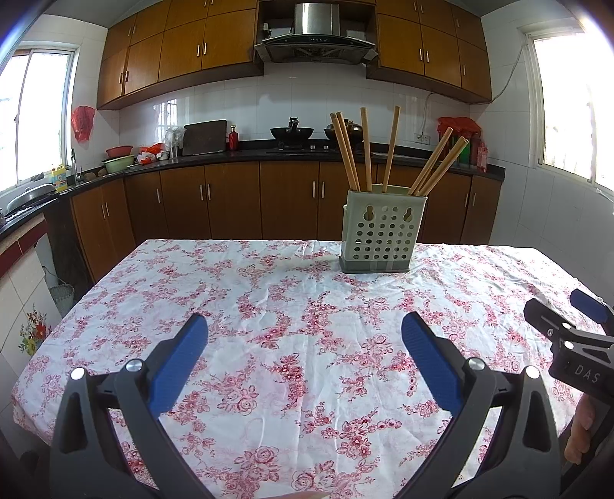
Report the depth difference of the surface at (348, 60) with respect to the table located at (114, 291). Give it in m. A rough figure will do. Digits only.
1.13
The surface at (136, 166) closer than the utensil holder located at (381, 234)? Return a boolean.
False
Depth of the surface at (365, 213) from the viewer in m? A rough figure will do. Digits only.
0.35
Could you work out the distance between the surface at (365, 213) and the table located at (114, 291) in m? A rough figure will do. Digits only.
0.44
What depth does the camera see the surface at (256, 56) at in m? A rough figure will do. Digits only.
1.26
Does the surface at (353, 290) lie beyond 0.5m of the camera? Return a boolean.
False
If you measured from the camera, would the surface at (368, 393) or the surface at (435, 113) be closer?
surface at (368, 393)
